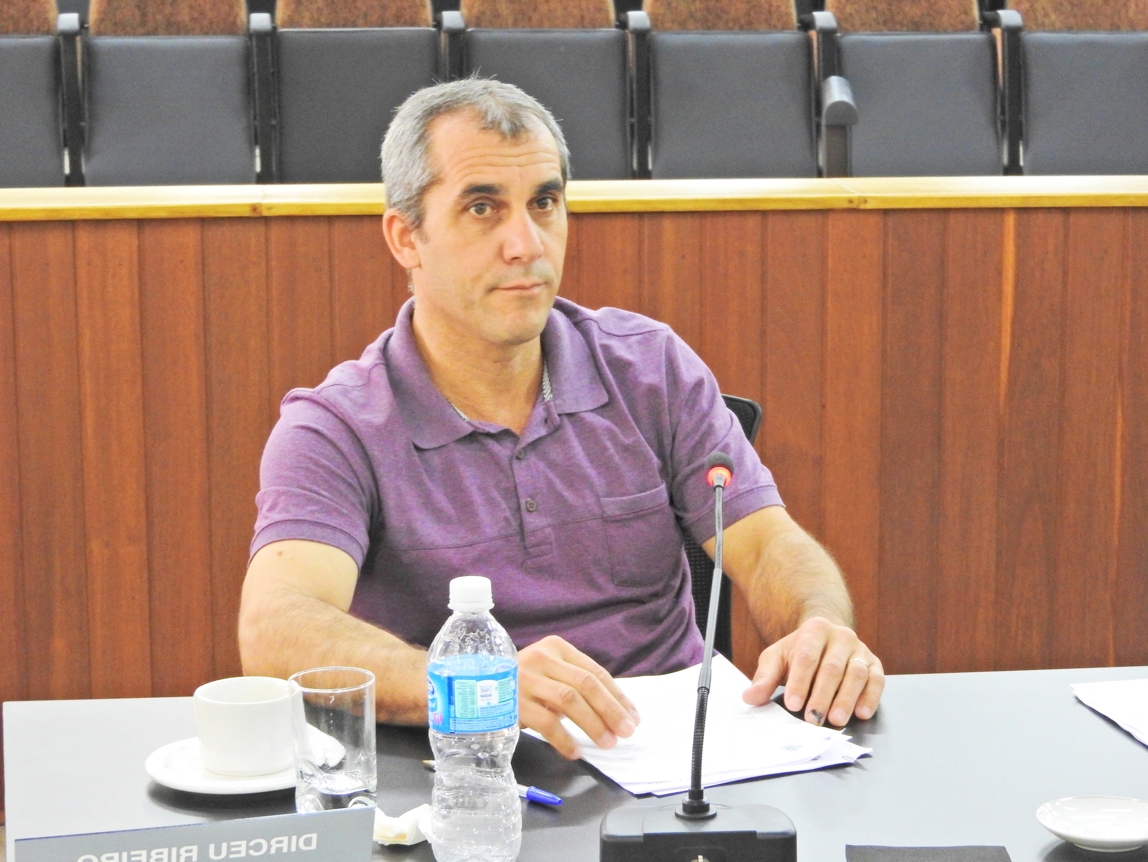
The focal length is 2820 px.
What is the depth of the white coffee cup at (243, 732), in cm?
222.9
